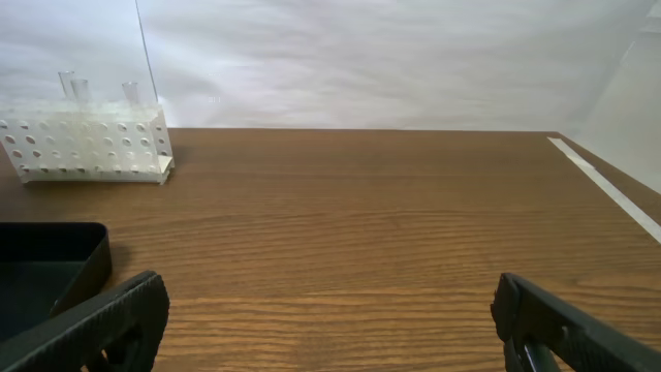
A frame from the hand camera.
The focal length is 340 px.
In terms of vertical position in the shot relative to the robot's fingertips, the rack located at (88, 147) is further up.
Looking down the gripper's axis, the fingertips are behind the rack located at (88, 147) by 28.5 centimetres.
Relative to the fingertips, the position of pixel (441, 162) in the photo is higher.
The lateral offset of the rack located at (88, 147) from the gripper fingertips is 31.7 centimetres to the left.
